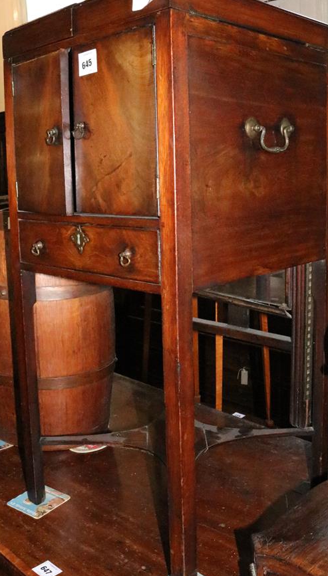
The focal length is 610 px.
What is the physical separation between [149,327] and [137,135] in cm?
264

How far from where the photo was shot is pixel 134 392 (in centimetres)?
237

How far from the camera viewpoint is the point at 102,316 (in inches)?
76.4

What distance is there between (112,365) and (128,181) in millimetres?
973

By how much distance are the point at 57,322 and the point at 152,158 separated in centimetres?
87

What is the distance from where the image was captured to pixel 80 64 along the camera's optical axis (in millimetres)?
1258

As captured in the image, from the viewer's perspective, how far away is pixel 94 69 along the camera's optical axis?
4.01ft

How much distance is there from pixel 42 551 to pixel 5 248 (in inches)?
35.0

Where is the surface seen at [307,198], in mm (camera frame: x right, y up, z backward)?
(327, 203, -1396)

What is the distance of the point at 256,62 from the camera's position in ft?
4.00

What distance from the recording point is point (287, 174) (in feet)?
4.35

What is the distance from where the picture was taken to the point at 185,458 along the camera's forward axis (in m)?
1.16

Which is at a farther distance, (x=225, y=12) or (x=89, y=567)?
(x=89, y=567)

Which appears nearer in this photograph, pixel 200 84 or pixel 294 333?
pixel 200 84

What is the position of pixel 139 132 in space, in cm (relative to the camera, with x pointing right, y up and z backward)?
(-5, 29, -113)

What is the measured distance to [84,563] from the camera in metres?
1.37

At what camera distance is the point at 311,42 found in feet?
4.46

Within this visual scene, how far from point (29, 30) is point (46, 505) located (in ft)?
3.86

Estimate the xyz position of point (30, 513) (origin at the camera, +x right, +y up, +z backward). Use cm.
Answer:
(-34, -58, -158)

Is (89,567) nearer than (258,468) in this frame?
Yes

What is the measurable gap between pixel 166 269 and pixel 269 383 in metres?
1.75

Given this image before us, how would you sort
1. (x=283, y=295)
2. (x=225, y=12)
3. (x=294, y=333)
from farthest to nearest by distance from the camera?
1. (x=283, y=295)
2. (x=294, y=333)
3. (x=225, y=12)

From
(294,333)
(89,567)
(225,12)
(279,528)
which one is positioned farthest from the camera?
(294,333)
